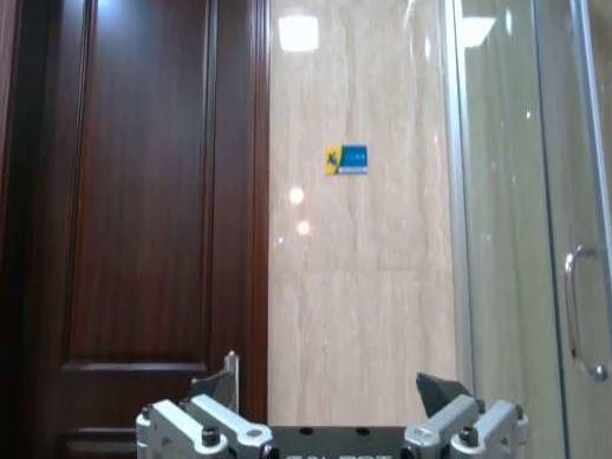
The picture puts the surface at (338, 4) at a depth of 1173 mm.
Looking through the camera, the surface at (125, 99) is about 1233 mm away.
From the look of it, the surface at (403, 30) is 1154 mm from the camera.
The depth of the surface at (447, 77) is 1116 mm.
The camera's distance to the surface at (408, 411) comes out to 970 mm.
The picture puts the surface at (286, 197) at a depth of 1080 mm.
Along the camera's viewing axis, the surface at (288, 161) is 1098 mm out.
